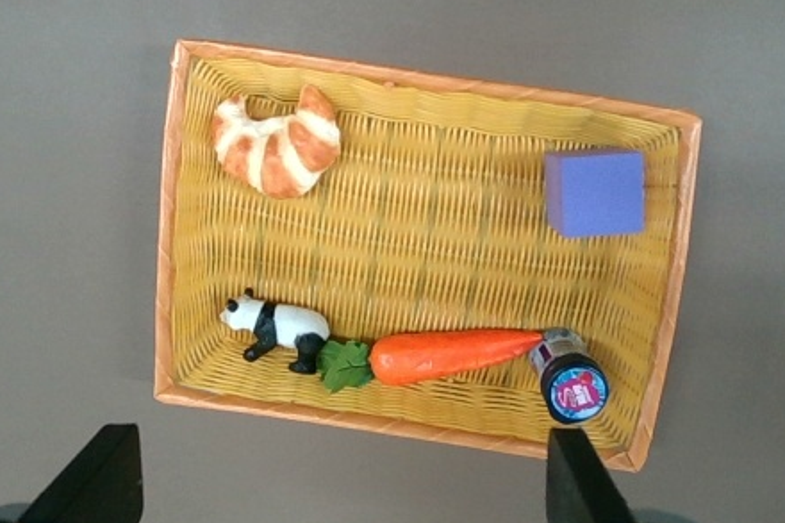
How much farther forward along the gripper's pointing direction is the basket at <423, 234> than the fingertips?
0.421 m
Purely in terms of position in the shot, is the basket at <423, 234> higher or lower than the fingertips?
higher
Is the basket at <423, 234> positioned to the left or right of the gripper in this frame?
right
